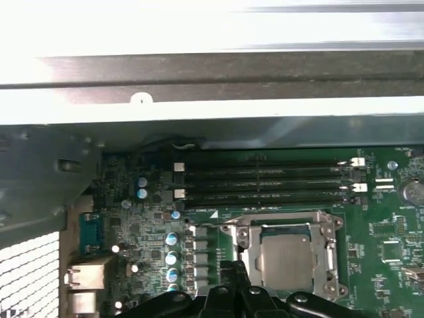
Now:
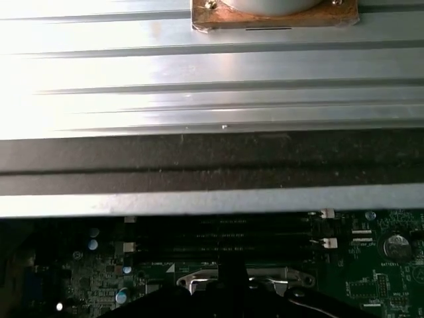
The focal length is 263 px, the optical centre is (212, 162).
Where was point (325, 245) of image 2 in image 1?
[355, 189]
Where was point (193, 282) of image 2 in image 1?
[235, 226]
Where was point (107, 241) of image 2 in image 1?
[153, 191]
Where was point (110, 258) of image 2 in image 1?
[157, 206]
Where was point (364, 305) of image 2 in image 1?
[384, 242]
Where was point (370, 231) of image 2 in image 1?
[392, 179]
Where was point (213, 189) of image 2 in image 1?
[351, 96]
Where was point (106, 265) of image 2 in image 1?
[153, 212]
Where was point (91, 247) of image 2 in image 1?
[140, 196]
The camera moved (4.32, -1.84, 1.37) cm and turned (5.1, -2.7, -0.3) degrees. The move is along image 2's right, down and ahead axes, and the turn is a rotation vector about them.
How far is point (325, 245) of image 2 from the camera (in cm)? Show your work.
In image 1: (355, 189)
Lens distortion: small
Corrected for the turn = (355, 189) rotated by (-5.1, 2.7, 0.3) degrees = (373, 215)
Shift in x = 373 - 325 = 48 px
Pixels from centre = 373 - 212 = 161 px
Depth = (focal length · move right - pixels from centre · move ahead) / shift = (263 · 4.32 - 161 · 1.37) / 48 = (1136.16 - 220.57) / 48 = 915.59 / 48 = 19.1 cm
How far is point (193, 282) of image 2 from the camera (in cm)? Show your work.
In image 1: (235, 226)
Lens distortion: small
Corrected for the turn = (235, 226) rotated by (-5.1, 2.7, 0.3) degrees = (248, 252)
Shift in x = 248 - 193 = 55 px
Pixels from centre = 248 - 212 = 36 px
Depth = (focal length · move right - pixels from centre · move ahead) / shift = (263 · 4.32 - 36 · 1.37) / 55 = (1136.16 - 49.32) / 55 = 1086.84 / 55 = 19.8 cm
